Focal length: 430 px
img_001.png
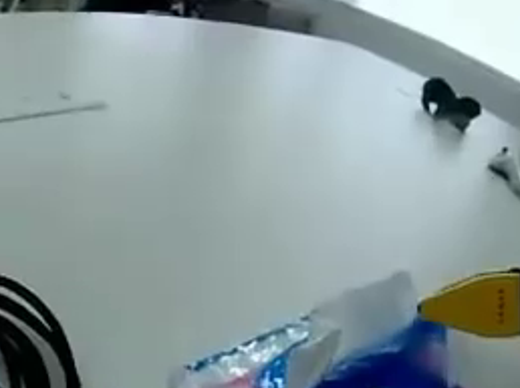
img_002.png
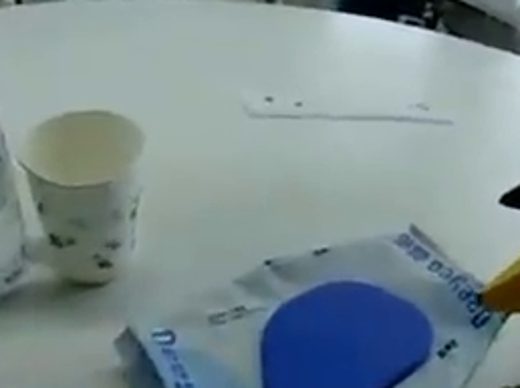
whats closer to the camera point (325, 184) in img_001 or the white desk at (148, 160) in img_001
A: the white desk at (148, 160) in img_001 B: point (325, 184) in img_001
A

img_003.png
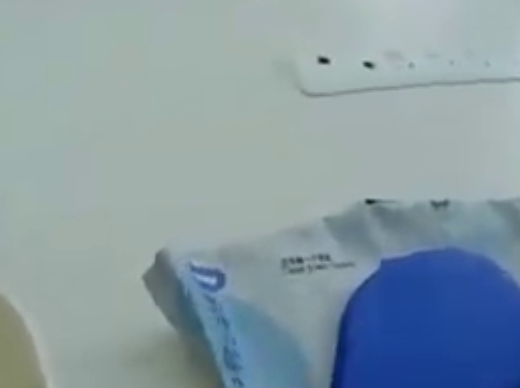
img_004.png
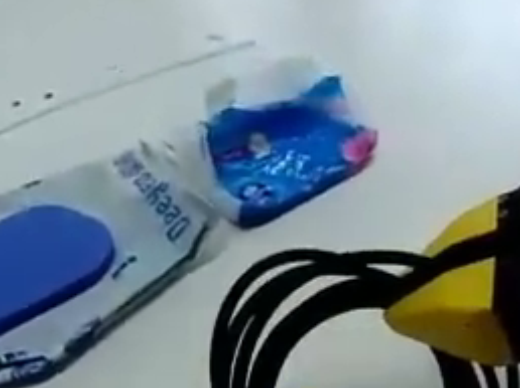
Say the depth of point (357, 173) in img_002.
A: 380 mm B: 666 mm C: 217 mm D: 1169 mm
A

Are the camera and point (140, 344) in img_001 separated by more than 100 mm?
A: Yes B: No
A

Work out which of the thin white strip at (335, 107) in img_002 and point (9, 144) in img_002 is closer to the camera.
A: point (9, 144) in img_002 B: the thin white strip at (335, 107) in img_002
A

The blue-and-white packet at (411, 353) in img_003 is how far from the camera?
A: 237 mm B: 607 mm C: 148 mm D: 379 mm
C

